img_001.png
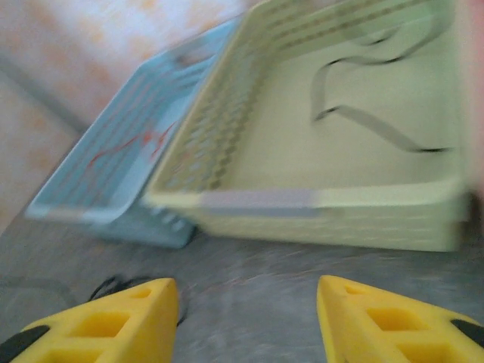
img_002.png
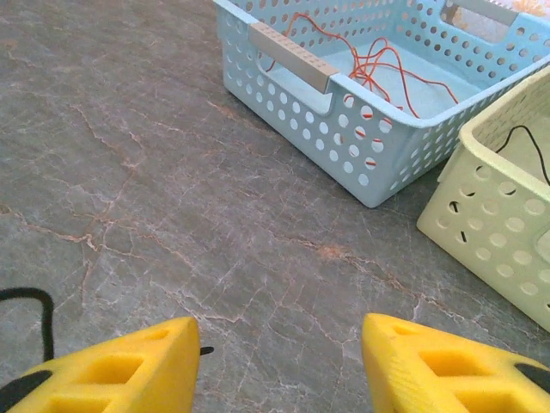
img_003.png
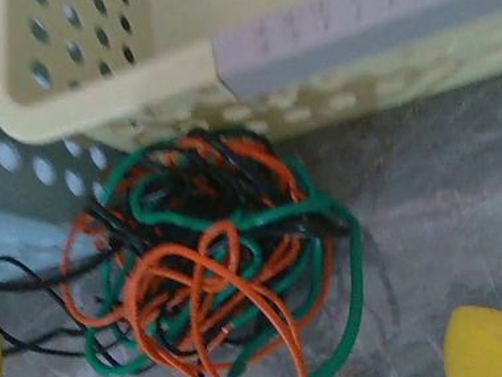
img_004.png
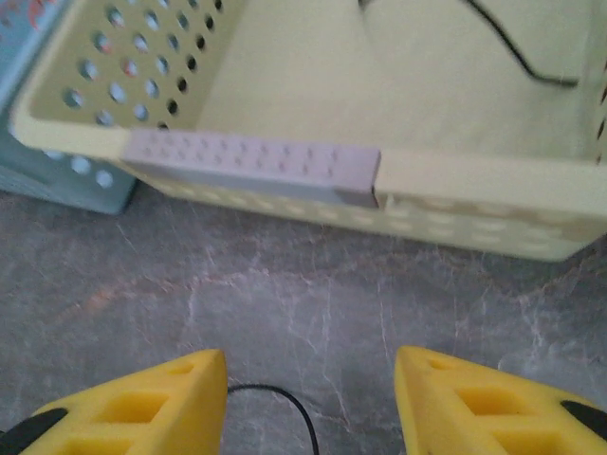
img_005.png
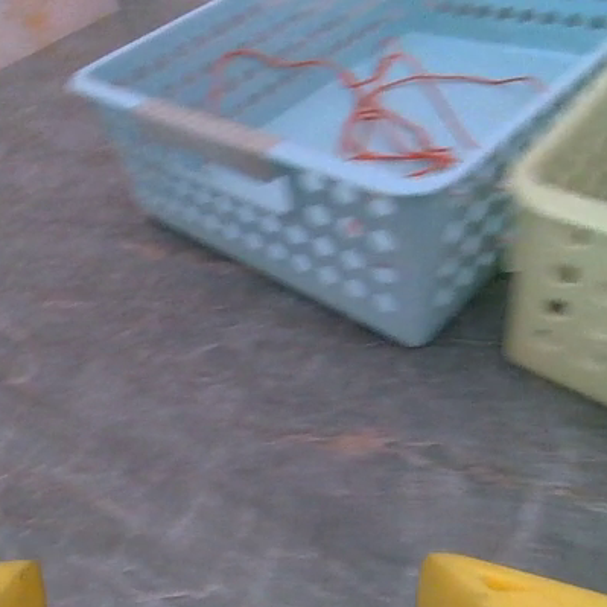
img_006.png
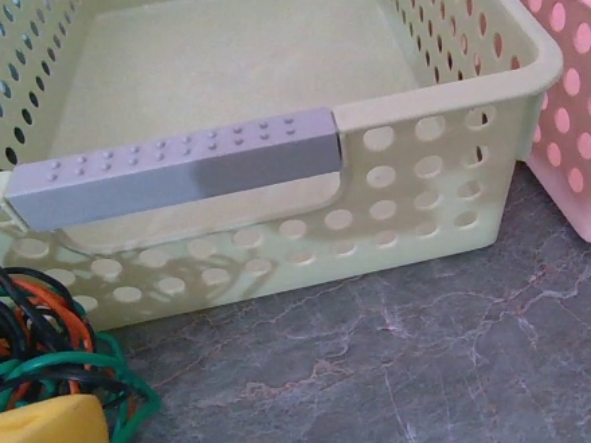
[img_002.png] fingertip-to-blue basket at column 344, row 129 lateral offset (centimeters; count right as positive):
4
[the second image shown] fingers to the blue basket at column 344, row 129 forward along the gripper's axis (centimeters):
15
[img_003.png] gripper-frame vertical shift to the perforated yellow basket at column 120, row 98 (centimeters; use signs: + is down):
-3
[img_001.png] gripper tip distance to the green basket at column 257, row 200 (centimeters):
8
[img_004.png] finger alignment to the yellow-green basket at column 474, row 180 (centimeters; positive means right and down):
(3, -5)
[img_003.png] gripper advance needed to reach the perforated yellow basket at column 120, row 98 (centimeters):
4
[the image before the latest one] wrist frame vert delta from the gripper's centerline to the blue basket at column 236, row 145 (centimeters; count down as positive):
-5
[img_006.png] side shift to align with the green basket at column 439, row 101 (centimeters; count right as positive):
2
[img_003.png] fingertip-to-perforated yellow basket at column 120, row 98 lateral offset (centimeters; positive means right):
-2
